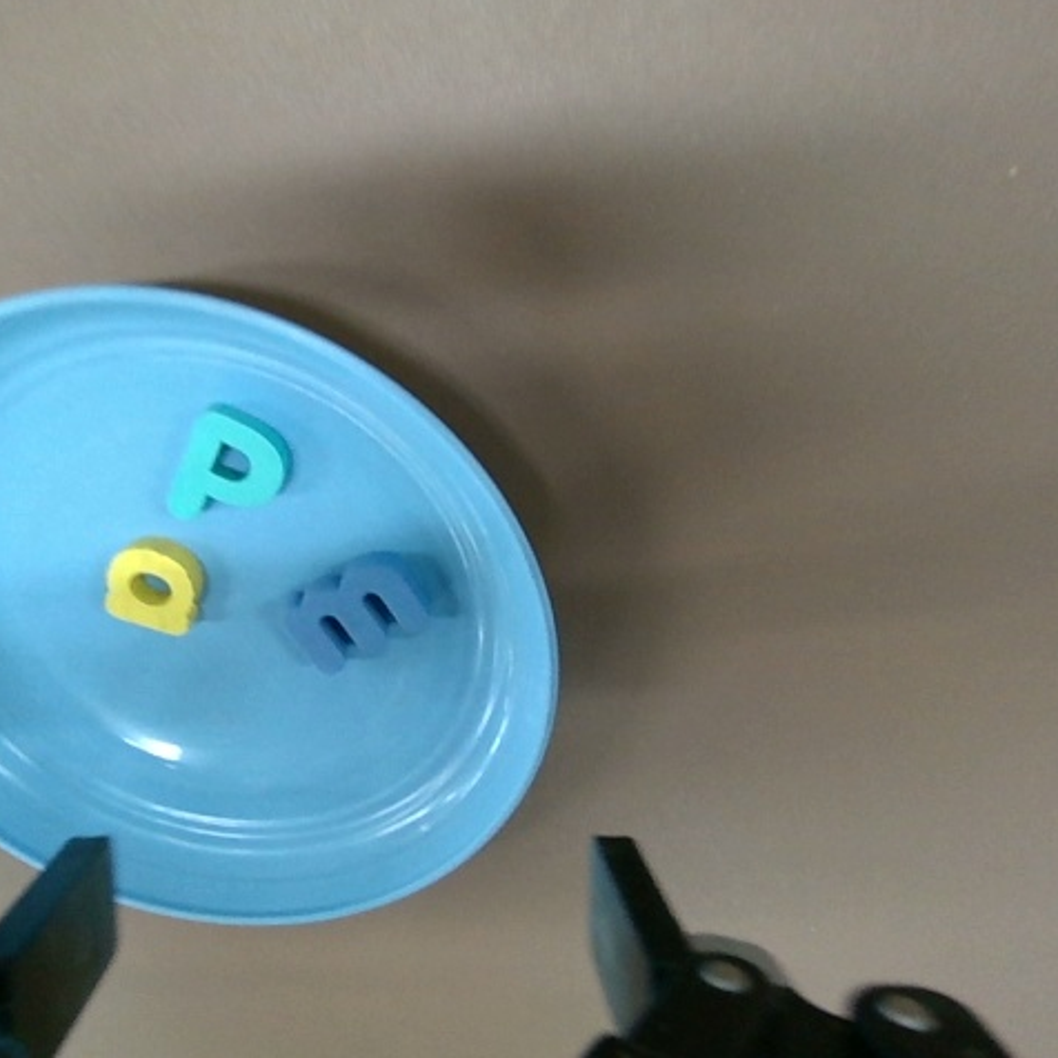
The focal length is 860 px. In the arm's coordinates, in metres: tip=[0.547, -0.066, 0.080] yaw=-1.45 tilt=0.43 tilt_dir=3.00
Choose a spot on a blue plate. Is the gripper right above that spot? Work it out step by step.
Blue plate: pixel (261, 790)
Going straight down, the gripper lands at: (402, 629)
Offset right in the picture ~ -0.047 m
Offset up in the picture ~ -0.065 m
Picture right, in the arm's axes = (cos(yaw), sin(yaw)) = (cos(-1.45), sin(-1.45)) = (0.121, -0.993)
Picture up, in the arm's axes = (-sin(yaw), cos(yaw)) = (0.993, 0.121)
Move = offset right * picture right + offset up * picture up = -0.047 * (0.121, -0.993) + (-0.065) * (0.993, 0.121) = (-0.070, 0.039) m
Target = tip + move = (0.547, -0.066) + (-0.070, 0.039) = (0.477, -0.027) m
Distance to move = sqrt((-0.070)**2 + 0.039**2) = 0.080 m
Lined up (within 0.02 m)? 0.080 >= 0.02, so no
